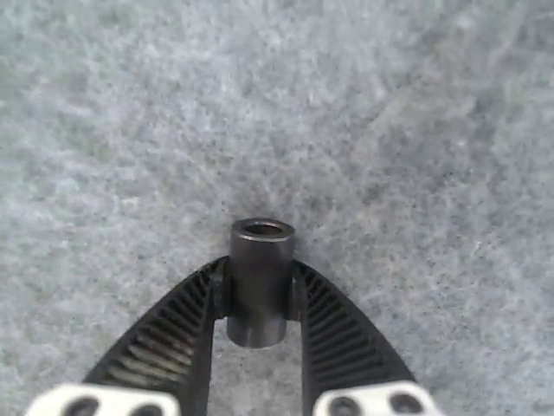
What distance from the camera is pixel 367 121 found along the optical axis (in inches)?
4.32

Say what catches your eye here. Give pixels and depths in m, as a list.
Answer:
- dark sleeve (258, 295): 0.108 m

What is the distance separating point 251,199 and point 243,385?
6.4 centimetres

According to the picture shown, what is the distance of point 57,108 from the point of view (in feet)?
0.344

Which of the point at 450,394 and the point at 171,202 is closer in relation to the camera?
the point at 171,202

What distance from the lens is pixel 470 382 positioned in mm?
137

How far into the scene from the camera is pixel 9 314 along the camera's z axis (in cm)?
12.1

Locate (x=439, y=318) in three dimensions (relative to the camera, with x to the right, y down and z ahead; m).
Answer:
(0.051, 0.036, 0.129)

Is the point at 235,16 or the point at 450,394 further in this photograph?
the point at 450,394

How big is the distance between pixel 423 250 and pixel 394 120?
42 millimetres

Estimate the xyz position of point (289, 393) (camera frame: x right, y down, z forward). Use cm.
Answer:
(0.1, 6.3, 13.3)

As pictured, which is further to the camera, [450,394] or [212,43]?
[450,394]

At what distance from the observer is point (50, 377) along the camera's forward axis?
0.421 ft

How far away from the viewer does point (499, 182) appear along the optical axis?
0.383ft

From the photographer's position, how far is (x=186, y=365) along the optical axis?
8.2cm

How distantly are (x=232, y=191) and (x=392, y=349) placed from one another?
0.196 feet

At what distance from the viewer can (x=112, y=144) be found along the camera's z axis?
0.108 meters

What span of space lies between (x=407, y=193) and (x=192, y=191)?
0.208 feet
